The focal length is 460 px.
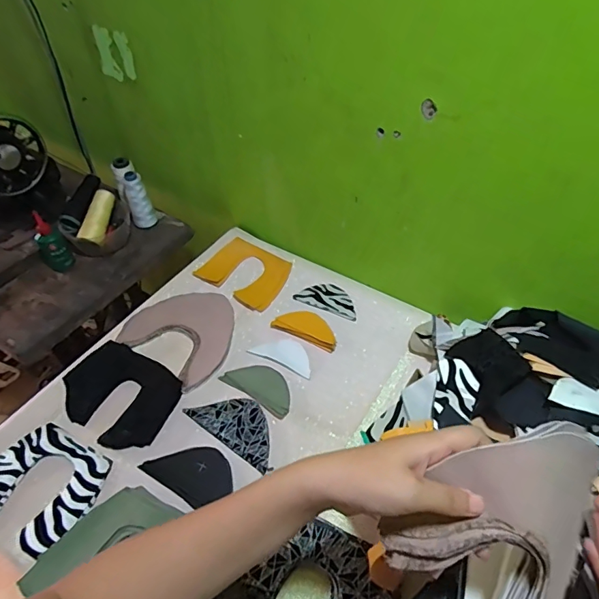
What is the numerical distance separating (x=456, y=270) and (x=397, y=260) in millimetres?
104

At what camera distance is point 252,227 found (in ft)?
2.989

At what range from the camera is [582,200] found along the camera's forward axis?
50.8cm

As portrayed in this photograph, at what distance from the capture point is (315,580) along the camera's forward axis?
512 millimetres

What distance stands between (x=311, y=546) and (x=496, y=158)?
0.508m

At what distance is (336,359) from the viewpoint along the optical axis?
0.716m

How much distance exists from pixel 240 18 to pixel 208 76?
0.421 ft

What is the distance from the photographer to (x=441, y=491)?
28.8 cm

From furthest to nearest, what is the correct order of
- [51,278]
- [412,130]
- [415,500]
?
[51,278] > [412,130] > [415,500]

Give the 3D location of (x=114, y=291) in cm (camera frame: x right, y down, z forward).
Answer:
(-33.7, -1.5, 86.9)

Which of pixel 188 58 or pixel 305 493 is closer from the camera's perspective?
pixel 305 493

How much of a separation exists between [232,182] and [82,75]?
364mm

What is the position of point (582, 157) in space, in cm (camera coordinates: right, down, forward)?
(31.0, -15.6, 48.5)

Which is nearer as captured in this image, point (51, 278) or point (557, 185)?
point (557, 185)

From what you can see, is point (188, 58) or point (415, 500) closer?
point (415, 500)

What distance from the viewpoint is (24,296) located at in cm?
83.3

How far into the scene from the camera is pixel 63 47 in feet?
2.805

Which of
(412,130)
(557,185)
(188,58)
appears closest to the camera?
(557,185)

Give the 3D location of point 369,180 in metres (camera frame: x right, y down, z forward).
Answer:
(0.103, -0.174, 0.671)

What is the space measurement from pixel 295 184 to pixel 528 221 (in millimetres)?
368

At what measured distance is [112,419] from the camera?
655 mm

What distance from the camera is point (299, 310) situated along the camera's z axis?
776mm

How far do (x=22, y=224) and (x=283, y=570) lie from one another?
779 mm
